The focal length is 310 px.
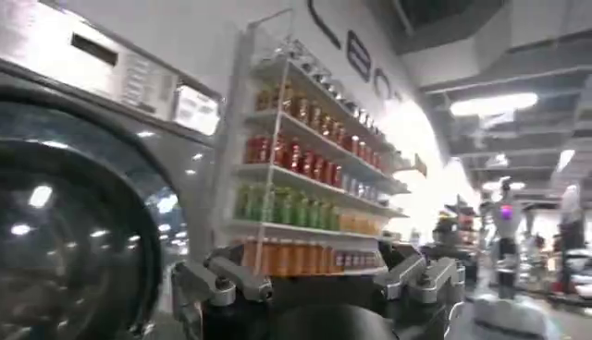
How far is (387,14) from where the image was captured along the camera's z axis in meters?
4.040

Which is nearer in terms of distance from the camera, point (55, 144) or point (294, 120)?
point (55, 144)

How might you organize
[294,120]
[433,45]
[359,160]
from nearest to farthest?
[294,120] → [359,160] → [433,45]

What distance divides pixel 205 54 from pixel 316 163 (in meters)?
0.971

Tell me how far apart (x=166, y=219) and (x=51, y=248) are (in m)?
0.190

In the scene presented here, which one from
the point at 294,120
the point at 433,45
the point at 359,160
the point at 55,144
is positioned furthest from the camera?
the point at 433,45

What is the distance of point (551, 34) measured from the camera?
383.0cm

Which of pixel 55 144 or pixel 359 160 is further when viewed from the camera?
pixel 359 160

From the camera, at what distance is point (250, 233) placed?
1778mm

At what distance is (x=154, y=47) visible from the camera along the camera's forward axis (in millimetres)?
1469

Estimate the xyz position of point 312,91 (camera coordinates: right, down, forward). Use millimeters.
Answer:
(82, -558, 2010)

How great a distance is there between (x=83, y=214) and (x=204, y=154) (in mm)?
265

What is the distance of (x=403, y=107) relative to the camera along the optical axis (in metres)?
4.550

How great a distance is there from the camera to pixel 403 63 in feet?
14.810

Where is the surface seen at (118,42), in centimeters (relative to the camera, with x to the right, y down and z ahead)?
(-32.1, -23.6, 53.8)

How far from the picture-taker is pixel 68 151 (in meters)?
0.492

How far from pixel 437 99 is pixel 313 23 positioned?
399.6 centimetres

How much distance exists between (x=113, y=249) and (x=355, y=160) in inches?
83.09

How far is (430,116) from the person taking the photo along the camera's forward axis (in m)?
5.834

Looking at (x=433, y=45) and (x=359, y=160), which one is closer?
(x=359, y=160)

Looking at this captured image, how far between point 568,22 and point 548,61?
677mm

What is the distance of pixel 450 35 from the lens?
3922 millimetres

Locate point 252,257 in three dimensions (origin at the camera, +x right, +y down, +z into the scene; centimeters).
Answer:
(-26.6, 45.3, 171.1)
